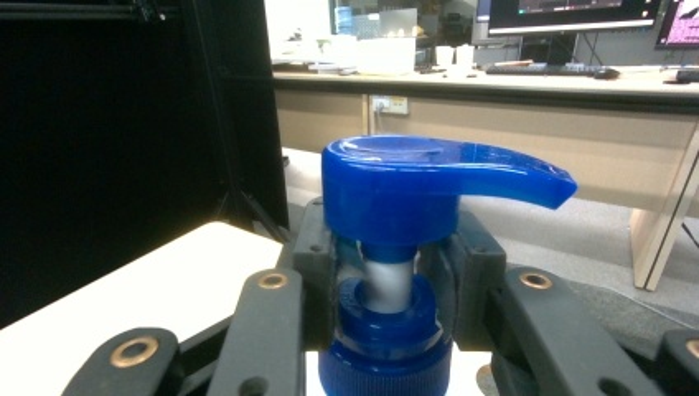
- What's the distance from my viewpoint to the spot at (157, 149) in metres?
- About 1.334 metres
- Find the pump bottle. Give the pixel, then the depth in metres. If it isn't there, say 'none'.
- (388, 329), 0.073 metres
